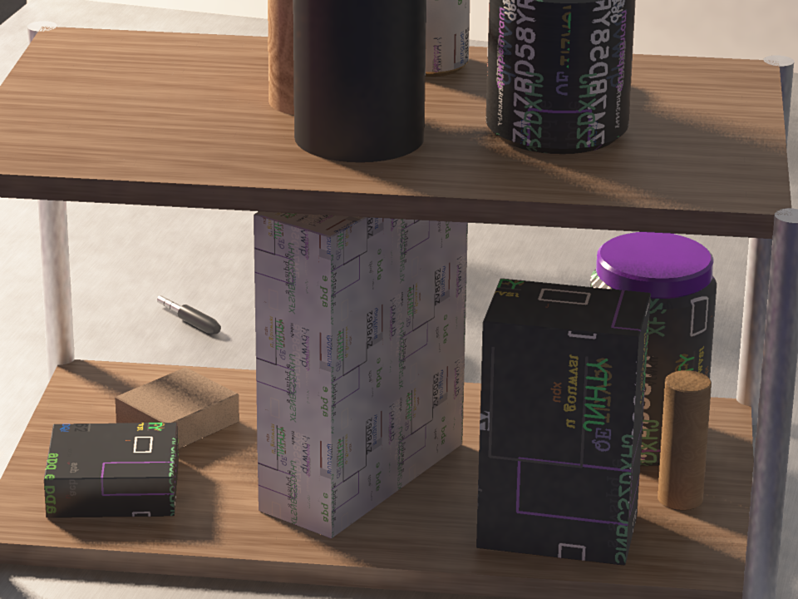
<question>Need depth of the plug at [192, 316] from the camera. [m]</question>
<answer>roughly 1.88 meters</answer>
<question>Need depth of the cylinder at [684, 439] from the camera. [m]</question>
<answer>roughly 1.59 meters</answer>
<question>Need depth of the box at [181, 405] from the camera. [m]</question>
<answer>roughly 1.69 meters</answer>
<question>Need depth of the surface at [276, 388] from the camera. [m]</question>
<answer>roughly 1.56 meters</answer>
<question>Need depth of the surface at [483, 388] from the camera. [m]</question>
<answer>roughly 1.52 meters</answer>
